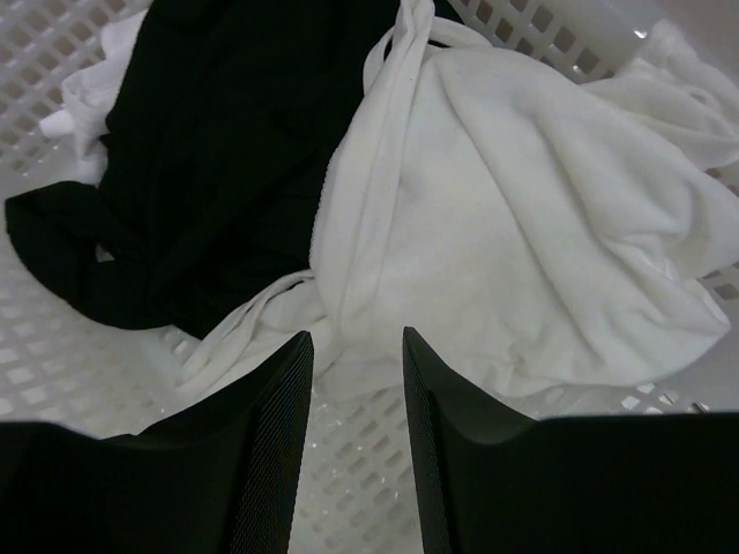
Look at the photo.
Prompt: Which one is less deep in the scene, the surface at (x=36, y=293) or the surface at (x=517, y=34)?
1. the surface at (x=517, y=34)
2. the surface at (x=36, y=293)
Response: 1

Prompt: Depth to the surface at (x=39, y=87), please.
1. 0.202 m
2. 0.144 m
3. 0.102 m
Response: 1

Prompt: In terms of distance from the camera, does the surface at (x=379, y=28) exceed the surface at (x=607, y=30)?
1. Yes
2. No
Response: 1

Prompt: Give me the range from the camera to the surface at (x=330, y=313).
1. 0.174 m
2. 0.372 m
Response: 1

